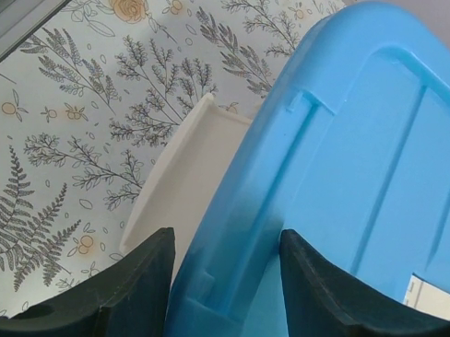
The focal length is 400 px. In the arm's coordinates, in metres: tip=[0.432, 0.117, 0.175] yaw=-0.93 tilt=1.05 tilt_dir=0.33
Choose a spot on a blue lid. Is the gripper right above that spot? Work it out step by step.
Blue lid: pixel (387, 163)
Where the gripper would land: (227, 236)
Gap right in the picture ≈ 0.073 m
Gap up in the picture ≈ 0.032 m
Picture right, in the arm's axes = (cos(yaw), sin(yaw)) = (cos(-0.93), sin(-0.93)) = (0.598, -0.802)
Picture up, in the arm's axes = (-sin(yaw), cos(yaw)) = (0.802, 0.598)
Move = gap right · picture right + gap up · picture up = 0.073 · (0.598, -0.802) + 0.032 · (0.802, 0.598) = (0.069, -0.039) m
Target = tip + move = (0.432, 0.117) + (0.069, -0.039) = (0.501, 0.078) m
Distance to move = √(0.069² + (-0.039)²) = 0.079 m
Lined up (within 0.02 m)? 0.079 ≥ 0.02, so no
